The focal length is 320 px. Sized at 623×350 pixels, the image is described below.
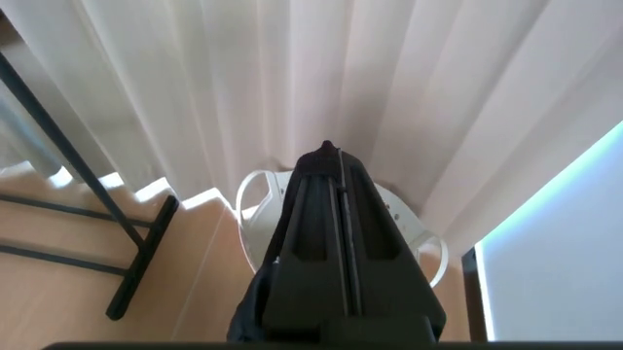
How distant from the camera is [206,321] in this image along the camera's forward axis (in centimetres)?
88.4

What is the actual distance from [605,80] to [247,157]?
75.9 centimetres

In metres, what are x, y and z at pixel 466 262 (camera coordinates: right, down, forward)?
(0.497, 0.276, 1.015)

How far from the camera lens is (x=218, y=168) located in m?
0.953

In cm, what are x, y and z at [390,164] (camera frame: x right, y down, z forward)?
(19.4, -2.9, 78.1)

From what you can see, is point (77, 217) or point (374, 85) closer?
point (374, 85)

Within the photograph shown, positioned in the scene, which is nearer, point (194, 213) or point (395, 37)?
point (395, 37)

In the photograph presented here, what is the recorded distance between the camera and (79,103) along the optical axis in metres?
0.790

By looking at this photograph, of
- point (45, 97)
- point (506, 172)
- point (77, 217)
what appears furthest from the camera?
point (77, 217)

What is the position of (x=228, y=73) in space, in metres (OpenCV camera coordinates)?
(-0.173, -0.213, 0.648)

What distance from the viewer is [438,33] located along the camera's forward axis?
1.673 feet

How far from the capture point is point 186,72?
74.5 centimetres

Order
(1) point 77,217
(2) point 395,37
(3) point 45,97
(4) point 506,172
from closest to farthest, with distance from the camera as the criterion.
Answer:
(2) point 395,37, (4) point 506,172, (3) point 45,97, (1) point 77,217

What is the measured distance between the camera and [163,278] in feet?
3.106

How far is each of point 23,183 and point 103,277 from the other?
0.532 meters

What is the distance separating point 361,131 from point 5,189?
1.264 m

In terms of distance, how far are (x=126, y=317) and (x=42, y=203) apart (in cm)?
54.4

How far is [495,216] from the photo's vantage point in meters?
0.836

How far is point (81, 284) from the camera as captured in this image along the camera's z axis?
915mm

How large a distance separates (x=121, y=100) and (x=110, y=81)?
6.3 cm

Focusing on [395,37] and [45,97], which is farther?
[45,97]

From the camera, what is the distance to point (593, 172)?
60.6 centimetres

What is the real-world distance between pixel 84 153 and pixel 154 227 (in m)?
0.329
